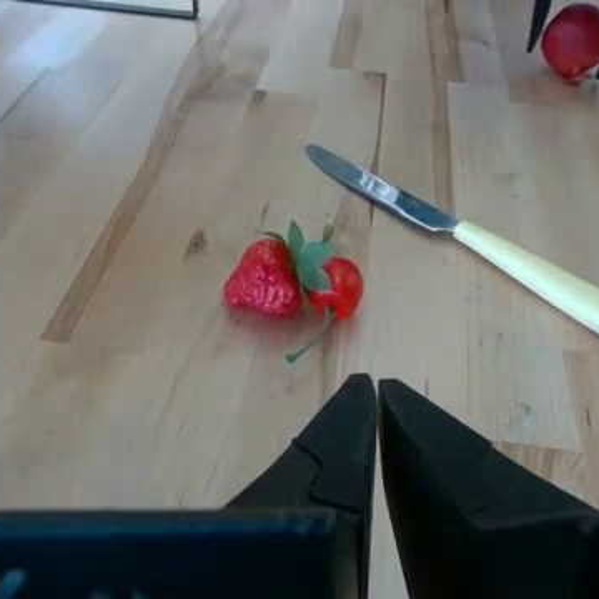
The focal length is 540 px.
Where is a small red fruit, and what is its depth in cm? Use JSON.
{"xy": [576, 40], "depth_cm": 37.9}
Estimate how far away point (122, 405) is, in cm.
20.3
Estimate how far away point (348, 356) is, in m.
0.224
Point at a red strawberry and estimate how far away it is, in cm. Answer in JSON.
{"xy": [262, 288], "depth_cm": 22.1}
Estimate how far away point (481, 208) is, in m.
0.293
